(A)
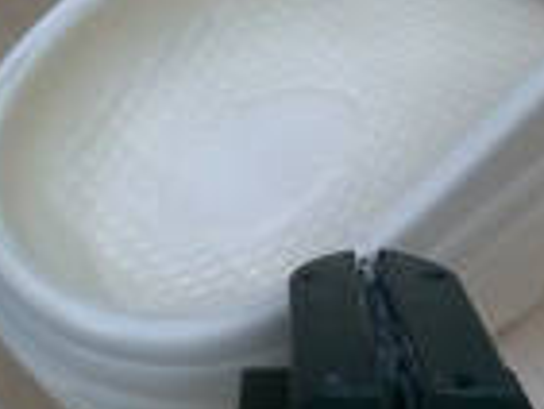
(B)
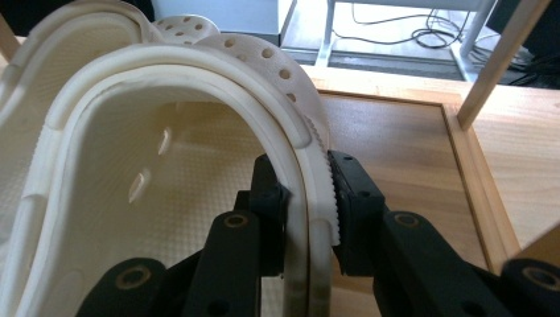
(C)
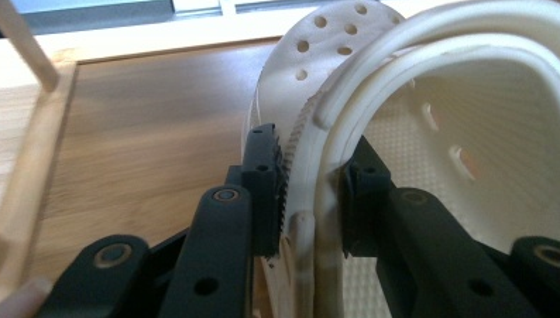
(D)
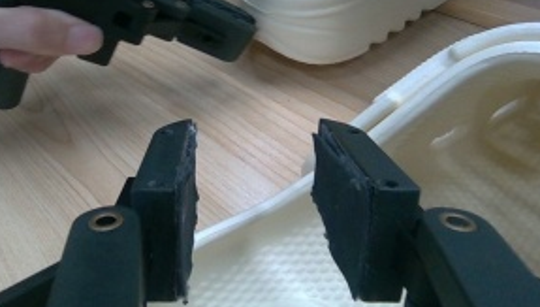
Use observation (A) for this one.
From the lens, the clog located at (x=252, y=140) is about 186 millimetres away.
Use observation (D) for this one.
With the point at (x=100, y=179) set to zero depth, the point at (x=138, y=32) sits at -41 millimetres.
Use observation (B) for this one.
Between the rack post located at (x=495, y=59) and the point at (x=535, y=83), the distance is 1629 millimetres.
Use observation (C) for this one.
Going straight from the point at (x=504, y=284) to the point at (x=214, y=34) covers 275 millimetres.
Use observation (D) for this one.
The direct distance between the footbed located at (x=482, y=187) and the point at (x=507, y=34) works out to 91 millimetres.
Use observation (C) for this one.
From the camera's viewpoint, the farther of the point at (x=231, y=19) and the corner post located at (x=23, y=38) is the point at (x=231, y=19).
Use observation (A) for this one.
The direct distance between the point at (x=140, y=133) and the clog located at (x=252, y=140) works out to 25 millimetres.
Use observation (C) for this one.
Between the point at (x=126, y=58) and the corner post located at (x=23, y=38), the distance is 66 millimetres.
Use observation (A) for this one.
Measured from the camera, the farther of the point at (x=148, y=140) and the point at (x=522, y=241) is the point at (x=148, y=140).
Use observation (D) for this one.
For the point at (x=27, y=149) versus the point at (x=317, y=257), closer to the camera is the point at (x=317, y=257).
